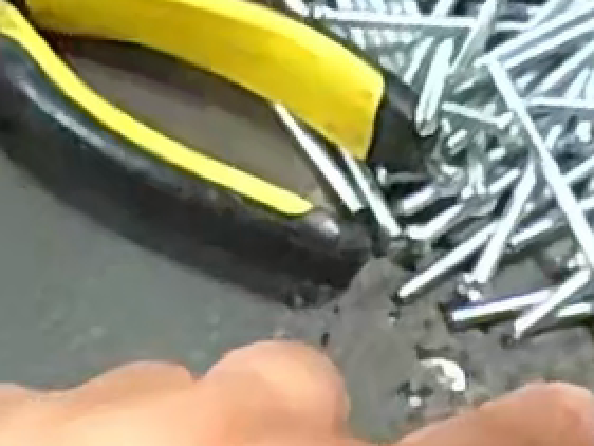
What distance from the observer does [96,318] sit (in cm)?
26.7

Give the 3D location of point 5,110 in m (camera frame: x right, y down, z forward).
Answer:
(-0.061, -0.023, 0.281)

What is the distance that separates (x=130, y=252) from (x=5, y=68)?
0.046 meters

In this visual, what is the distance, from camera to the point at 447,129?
268mm

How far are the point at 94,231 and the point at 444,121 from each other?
0.242ft

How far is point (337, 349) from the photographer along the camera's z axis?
0.851ft

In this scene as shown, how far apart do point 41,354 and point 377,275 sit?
0.222ft

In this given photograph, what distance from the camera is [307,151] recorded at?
0.281m

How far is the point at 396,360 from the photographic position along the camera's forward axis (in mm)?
258

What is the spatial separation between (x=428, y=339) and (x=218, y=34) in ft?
0.245

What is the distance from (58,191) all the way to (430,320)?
3.19 inches

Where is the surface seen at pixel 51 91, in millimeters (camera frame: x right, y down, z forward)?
(-49, -26, 272)

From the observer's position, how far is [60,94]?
0.271 meters

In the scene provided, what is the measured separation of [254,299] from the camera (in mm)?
266

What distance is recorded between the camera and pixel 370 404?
25.2 cm

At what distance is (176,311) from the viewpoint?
26.6cm

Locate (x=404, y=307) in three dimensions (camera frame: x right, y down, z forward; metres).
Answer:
(0.021, 0.016, 0.265)
